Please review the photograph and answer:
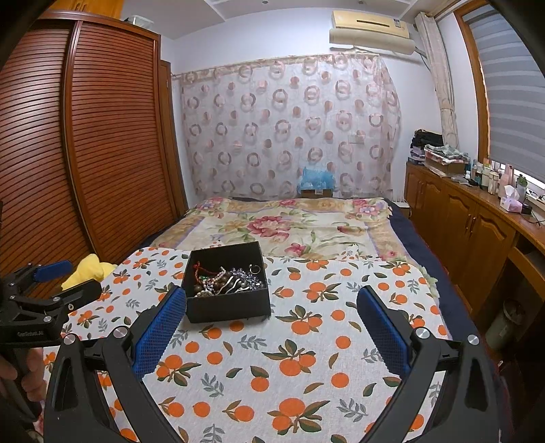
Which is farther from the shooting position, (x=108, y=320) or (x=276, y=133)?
(x=276, y=133)

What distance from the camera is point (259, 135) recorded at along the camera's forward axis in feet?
6.479

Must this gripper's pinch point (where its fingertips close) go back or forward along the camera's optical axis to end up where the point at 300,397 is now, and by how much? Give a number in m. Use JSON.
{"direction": "forward", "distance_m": 0.048}

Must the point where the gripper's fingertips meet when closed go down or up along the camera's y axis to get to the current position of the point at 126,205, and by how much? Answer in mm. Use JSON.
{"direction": "up", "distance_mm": 172}

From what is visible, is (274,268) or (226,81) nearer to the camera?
(274,268)

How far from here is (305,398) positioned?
0.175m

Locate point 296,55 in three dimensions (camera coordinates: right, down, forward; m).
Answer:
(0.252, -1.743, 1.540)

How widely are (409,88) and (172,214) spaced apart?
249.1 cm

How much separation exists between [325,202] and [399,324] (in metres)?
1.407

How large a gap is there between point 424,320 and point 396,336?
0.265 metres

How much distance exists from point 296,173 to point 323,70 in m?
1.140

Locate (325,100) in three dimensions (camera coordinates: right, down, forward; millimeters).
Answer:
(530, -1263, 1710)

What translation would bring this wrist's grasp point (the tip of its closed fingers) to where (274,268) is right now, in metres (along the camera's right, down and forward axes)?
(0.005, 0.036, 0.268)

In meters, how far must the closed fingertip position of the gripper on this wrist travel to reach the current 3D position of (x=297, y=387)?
0.159

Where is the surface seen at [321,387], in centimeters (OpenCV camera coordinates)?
(5.7, 18.0, 18.5)

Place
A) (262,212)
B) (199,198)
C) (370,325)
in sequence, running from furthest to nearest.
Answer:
(199,198) → (262,212) → (370,325)

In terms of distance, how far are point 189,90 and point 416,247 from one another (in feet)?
8.199

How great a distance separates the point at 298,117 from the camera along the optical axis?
184.2 centimetres

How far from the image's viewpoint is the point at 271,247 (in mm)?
991

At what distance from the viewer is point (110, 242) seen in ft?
2.699

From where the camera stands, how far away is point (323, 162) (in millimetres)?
2008

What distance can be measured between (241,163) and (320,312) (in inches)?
81.02

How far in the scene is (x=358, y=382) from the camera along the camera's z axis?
181 millimetres

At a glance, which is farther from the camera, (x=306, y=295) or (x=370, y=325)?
(x=306, y=295)

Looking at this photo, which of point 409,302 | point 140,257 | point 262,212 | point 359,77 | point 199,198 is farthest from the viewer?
point 199,198

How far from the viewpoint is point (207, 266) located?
381mm

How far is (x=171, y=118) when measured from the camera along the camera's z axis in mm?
1860
